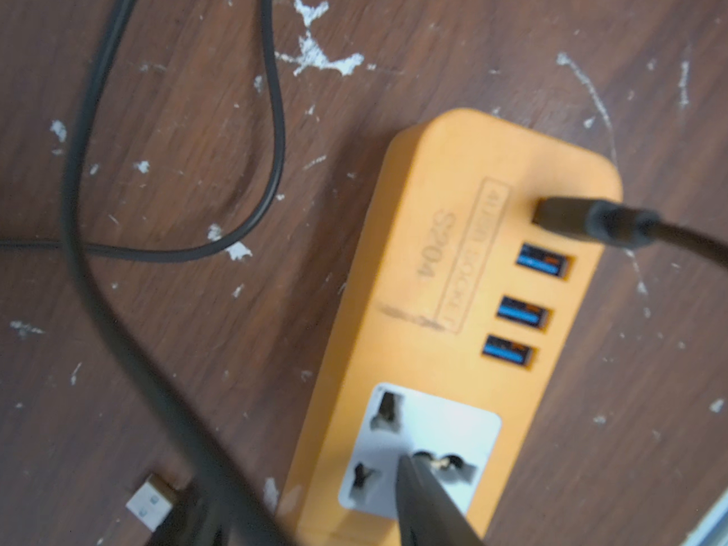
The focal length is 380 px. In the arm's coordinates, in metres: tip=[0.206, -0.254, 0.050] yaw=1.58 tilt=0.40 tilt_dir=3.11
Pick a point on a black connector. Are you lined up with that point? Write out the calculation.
Black connector: at (588, 221)
Where the gripper would land: (309, 449)
Offset right in the picture ~ 0.056 m
Offset up in the picture ~ 0.054 m
Picture right, in the arm's axes = (cos(yaw), sin(yaw)) = (cos(1.58), sin(1.58)) = (-0.009, 1.000)
Picture up, in the arm's axes = (-sin(yaw), cos(yaw)) = (-1.000, -0.009)
Move = offset right * picture right + offset up * picture up = 0.056 * (-0.009, 1.000) + 0.054 * (-1.000, -0.009) = (-0.055, 0.056) m
Target = tip + move = (0.206, -0.254) + (-0.055, 0.056) = (0.151, -0.198) m
Distance to move = sqrt((-0.055)**2 + 0.056**2) = 0.078 m
Lined up (within 0.02 m)? 0.078 >= 0.02, so no
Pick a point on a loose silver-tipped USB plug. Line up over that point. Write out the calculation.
Loose silver-tipped USB plug: at (153, 501)
Where the gripper would land: (309, 449)
Offset right in the picture ~ -0.051 m
Offset up in the picture ~ -0.034 m
Picture right, in the arm's axes = (cos(yaw), sin(yaw)) = (cos(1.58), sin(1.58)) = (-0.009, 1.000)
Picture up, in the arm's axes = (-sin(yaw), cos(yaw)) = (-1.000, -0.009)
Move = offset right * picture right + offset up * picture up = -0.051 * (-0.009, 1.000) + (-0.034) * (-1.000, -0.009) = (0.034, -0.051) m
Target = tip + move = (0.206, -0.254) + (0.034, -0.051) = (0.240, -0.305) m
Distance to move = sqrt(0.034**2 + (-0.051)**2) = 0.061 m
Lined up before the move (within 0.02 m)? 0.061 >= 0.02, so no
